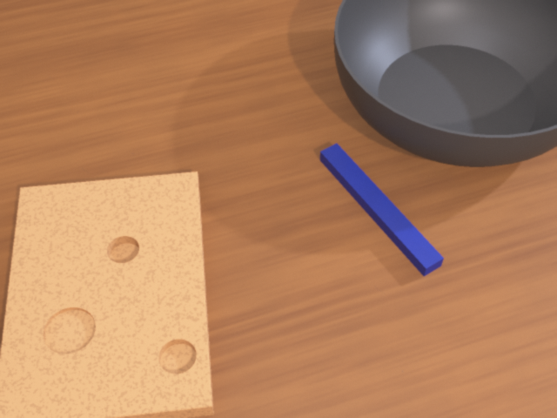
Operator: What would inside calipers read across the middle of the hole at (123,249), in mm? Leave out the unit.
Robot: 20
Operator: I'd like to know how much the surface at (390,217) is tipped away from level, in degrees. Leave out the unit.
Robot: 0
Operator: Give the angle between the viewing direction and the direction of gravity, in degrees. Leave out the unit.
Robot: 36
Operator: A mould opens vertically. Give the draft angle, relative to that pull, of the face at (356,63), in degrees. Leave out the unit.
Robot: 44
